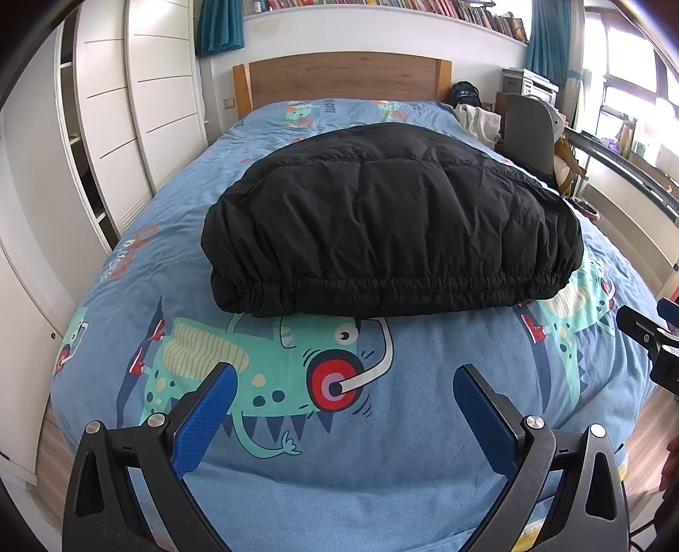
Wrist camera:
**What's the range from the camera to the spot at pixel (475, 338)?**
Depth: 279 millimetres.

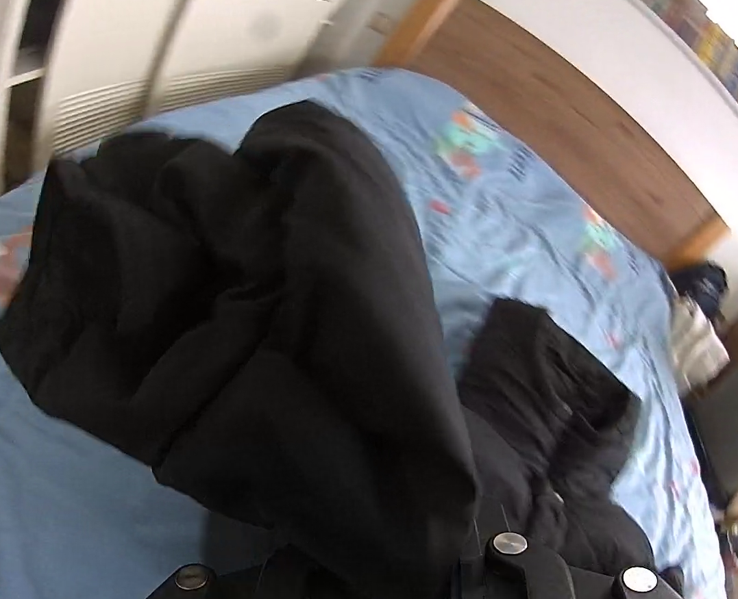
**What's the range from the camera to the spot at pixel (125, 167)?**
Depth: 92 millimetres.

